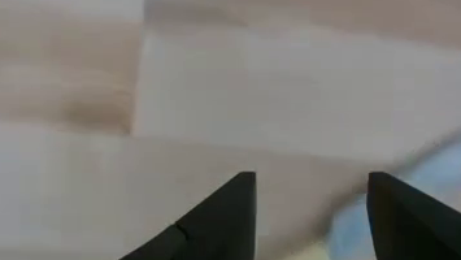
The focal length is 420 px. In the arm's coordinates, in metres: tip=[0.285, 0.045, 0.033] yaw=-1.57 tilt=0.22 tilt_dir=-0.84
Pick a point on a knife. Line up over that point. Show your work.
Knife: at (439, 163)
Spot straight below the gripper: (286, 145)
Error right in the picture ≈ 0.060 m
Error up in the picture ≈ -0.010 m
Picture right, in the arm's axes = (cos(yaw), sin(yaw)) = (cos(-1.57), sin(-1.57)) = (0.001, -1.000)
Picture up, in the arm's axes = (-sin(yaw), cos(yaw)) = (1.000, 0.001)
Move = error right × picture right + error up × picture up = 0.060 × (0.001, -1.000) + (-0.010) × (1.000, 0.001) = (-0.010, -0.060) m
New position = tip + move = (0.285, 0.045) + (-0.010, -0.060) = (0.275, -0.015) m
Distance to move = √((-0.010)² + (-0.060)²) = 0.061 m
Lined up to begin with (within 0.02 m)? 0.061 ≥ 0.02, so no
